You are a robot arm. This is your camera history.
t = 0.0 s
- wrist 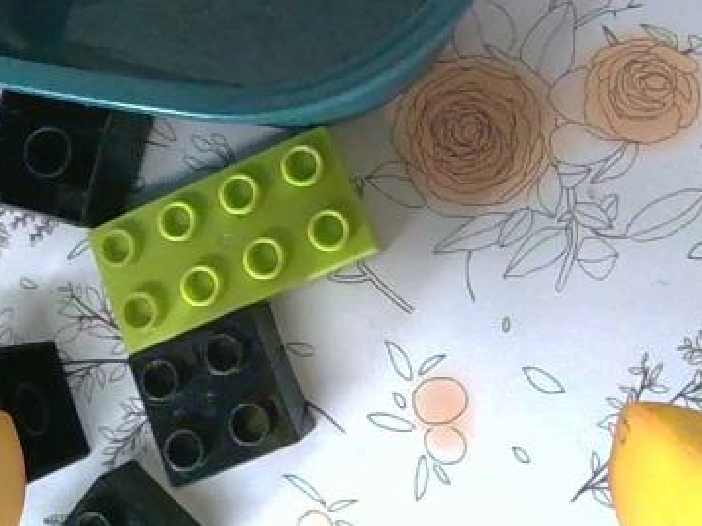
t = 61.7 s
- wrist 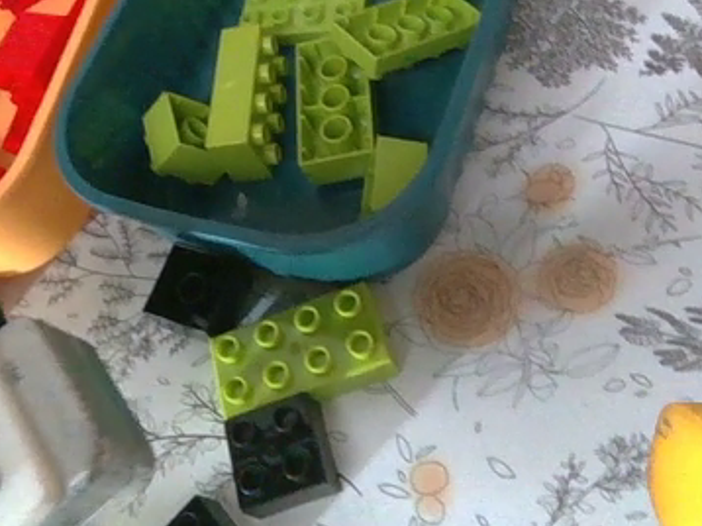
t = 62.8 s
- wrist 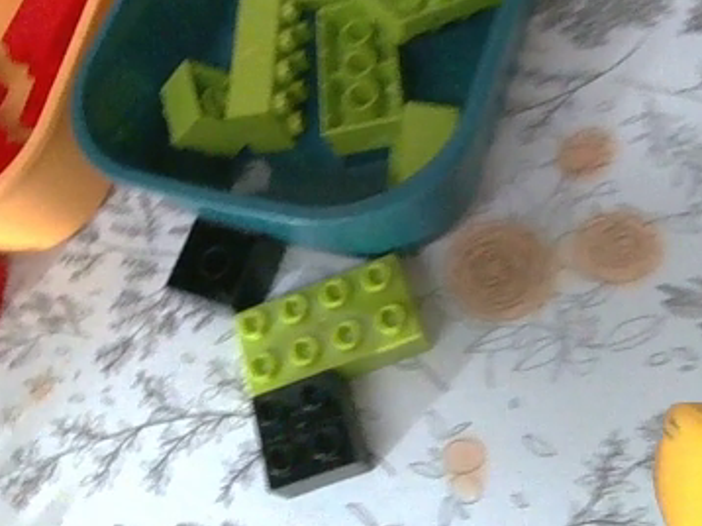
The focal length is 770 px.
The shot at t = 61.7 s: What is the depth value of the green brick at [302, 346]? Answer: 27.8 cm
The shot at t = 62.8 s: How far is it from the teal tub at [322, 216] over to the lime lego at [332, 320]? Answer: 5.1 cm
